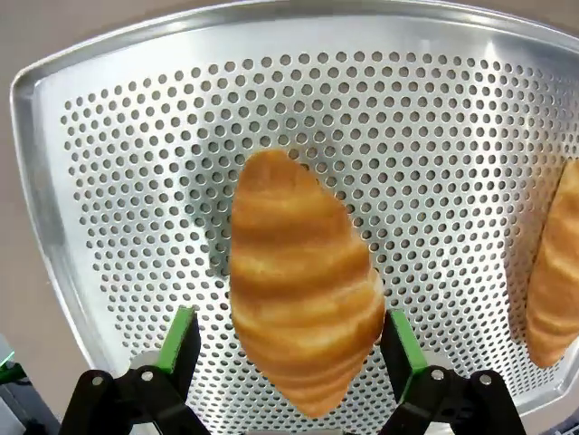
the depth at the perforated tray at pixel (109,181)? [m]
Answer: ~0.148 metres
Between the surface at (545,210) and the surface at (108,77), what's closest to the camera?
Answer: the surface at (108,77)
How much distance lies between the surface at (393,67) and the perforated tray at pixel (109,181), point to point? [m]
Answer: ~0.147 metres
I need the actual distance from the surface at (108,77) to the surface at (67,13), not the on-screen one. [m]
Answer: ~0.052 metres
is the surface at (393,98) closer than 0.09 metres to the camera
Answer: no
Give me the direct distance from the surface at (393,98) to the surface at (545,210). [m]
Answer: ~0.119 metres
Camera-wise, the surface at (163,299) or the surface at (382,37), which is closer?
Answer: the surface at (382,37)
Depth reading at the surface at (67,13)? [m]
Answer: ~0.117 metres
